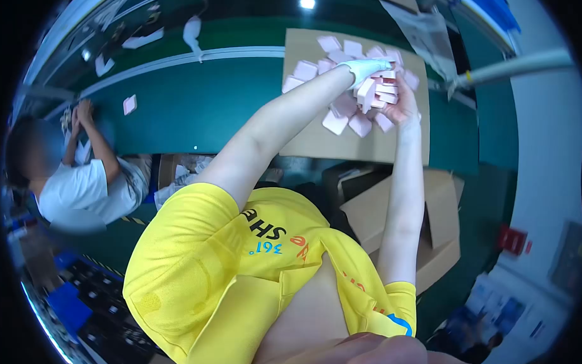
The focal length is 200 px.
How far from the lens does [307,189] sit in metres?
0.917

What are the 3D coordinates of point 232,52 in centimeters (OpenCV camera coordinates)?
(-18.6, -39.8, 48.5)

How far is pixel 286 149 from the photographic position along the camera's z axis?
0.528 metres

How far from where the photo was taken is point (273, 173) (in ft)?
4.128

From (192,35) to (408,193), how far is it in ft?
2.423

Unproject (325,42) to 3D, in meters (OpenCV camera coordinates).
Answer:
(0.100, -0.425, 0.473)

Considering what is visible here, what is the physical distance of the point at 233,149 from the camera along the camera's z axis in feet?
0.804

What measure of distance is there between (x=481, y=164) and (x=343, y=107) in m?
0.752

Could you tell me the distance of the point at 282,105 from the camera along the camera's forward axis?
0.267 metres

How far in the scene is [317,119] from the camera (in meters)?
0.509

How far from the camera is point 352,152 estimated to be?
537mm

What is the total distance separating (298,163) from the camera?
1287 mm

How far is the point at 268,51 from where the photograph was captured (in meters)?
0.489

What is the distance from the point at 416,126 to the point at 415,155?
0.198 ft

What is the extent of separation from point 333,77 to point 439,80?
0.605 metres

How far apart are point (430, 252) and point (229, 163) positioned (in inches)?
37.94

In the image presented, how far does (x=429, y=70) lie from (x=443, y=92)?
10.7 cm

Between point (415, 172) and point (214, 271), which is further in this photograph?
point (415, 172)

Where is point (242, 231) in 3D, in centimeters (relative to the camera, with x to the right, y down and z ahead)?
(-5.2, 5.3, 19.9)

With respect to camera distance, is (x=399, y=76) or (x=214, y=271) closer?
(x=214, y=271)
